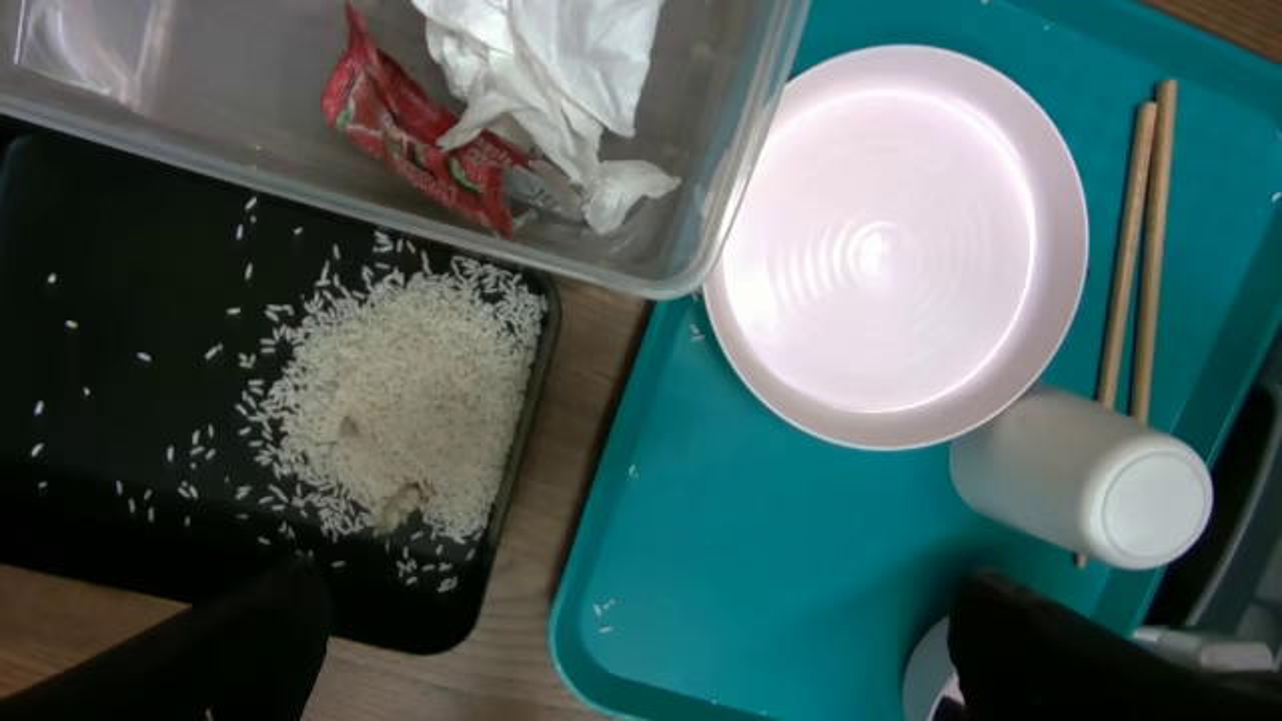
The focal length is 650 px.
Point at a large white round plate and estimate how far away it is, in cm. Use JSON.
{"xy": [892, 289], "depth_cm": 32.2}
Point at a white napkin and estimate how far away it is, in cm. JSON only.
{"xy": [541, 59], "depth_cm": 24.8}
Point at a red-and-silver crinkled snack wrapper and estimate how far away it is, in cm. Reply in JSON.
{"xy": [381, 109], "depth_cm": 24.7}
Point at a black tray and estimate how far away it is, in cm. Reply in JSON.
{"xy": [123, 223], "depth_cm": 29.3}
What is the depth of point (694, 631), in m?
0.340
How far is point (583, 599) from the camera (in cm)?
33.1
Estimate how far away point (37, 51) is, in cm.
28.1
